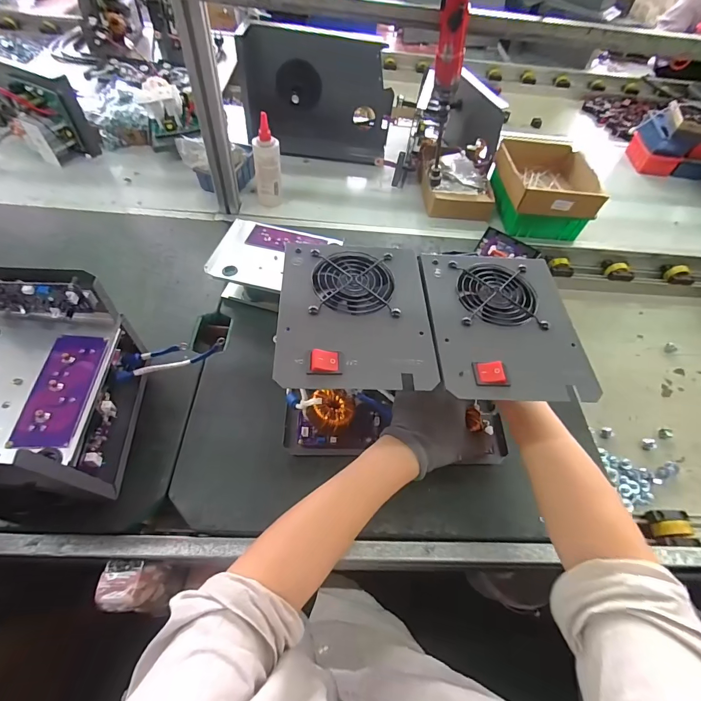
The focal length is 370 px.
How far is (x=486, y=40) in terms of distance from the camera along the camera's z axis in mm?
1481

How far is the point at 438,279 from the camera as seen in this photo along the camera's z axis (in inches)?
15.81

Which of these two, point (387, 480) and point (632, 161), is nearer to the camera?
point (387, 480)

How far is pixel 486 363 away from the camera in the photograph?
34.2 centimetres

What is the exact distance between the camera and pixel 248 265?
0.61 meters

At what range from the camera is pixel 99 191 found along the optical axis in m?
0.81

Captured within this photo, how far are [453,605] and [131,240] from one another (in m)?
1.14

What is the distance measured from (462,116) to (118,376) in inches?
39.74

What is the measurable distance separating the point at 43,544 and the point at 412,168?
3.280 ft

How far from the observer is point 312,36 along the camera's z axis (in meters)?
0.82

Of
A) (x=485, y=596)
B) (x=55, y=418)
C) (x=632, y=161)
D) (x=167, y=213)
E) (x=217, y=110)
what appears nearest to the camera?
(x=55, y=418)

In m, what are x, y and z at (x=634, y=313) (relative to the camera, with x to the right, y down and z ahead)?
(0.652, -0.085, 0.850)

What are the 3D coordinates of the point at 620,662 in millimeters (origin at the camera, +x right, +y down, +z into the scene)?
(186, 214, 254)

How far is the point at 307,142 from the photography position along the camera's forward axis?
0.96m

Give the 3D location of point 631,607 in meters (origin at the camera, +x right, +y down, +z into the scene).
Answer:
(0.210, 0.192, 0.276)

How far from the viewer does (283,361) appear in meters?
0.33

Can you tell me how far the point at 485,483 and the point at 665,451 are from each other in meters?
0.40

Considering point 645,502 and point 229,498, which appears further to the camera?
point 645,502

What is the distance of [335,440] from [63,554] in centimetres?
33.5

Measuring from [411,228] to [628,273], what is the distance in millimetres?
490

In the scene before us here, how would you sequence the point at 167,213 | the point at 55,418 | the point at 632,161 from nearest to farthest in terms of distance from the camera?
the point at 55,418
the point at 167,213
the point at 632,161

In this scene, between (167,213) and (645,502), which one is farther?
(167,213)

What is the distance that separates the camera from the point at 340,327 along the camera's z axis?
36.0 cm
